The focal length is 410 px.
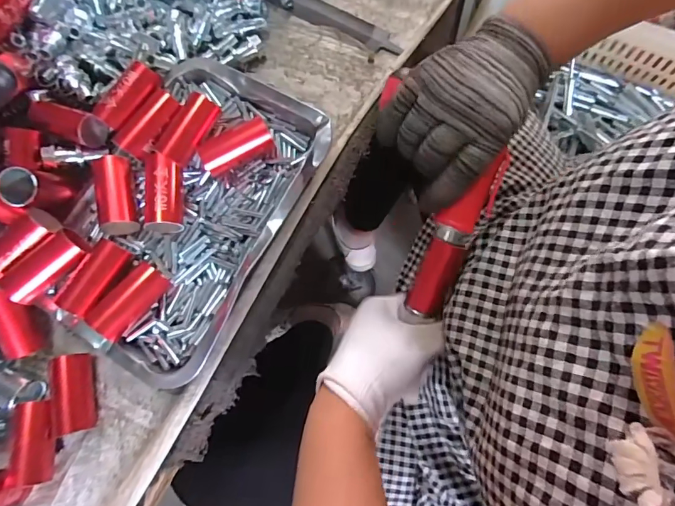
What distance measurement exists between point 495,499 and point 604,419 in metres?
0.086

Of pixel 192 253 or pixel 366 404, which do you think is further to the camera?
pixel 192 253

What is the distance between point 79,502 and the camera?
1.109ft

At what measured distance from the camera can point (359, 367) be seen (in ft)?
0.995

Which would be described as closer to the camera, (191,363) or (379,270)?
(191,363)

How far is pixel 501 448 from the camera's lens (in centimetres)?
22.0

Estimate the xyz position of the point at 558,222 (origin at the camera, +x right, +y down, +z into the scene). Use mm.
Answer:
(134, -18, 245)

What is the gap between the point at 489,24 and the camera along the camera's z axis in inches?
11.63

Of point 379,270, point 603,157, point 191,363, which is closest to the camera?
point 603,157

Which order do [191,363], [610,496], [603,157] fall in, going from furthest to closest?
[191,363], [603,157], [610,496]

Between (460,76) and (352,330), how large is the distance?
0.660ft

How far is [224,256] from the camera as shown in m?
0.354

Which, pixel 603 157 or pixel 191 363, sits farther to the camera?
pixel 191 363

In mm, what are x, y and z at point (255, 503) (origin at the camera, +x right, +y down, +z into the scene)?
(-90, 277, 468)

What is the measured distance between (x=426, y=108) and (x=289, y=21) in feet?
0.726

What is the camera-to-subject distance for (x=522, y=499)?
0.198m

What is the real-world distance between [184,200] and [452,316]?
0.250 meters

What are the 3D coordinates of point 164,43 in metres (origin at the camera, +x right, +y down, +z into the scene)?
(-0.164, -0.200, 0.395)

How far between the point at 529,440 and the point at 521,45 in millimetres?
255

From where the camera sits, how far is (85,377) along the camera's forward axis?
34.8 centimetres

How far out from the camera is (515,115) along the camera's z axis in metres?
0.274

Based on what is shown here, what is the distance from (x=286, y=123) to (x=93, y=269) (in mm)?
198

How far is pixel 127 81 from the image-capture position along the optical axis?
1.160 ft
